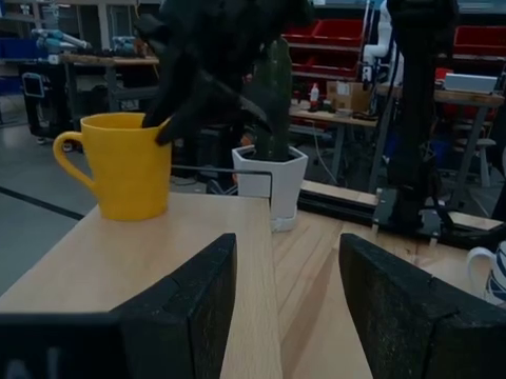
How far away is the handle seen at column 66, row 136 from the hand's fingertips in centimeters?
Answer: 31.3 cm
Are the gripper fingertips closer than 40 cm to the orange-yellow mug seen at column 130, row 162? Return a boolean.
Answer: true
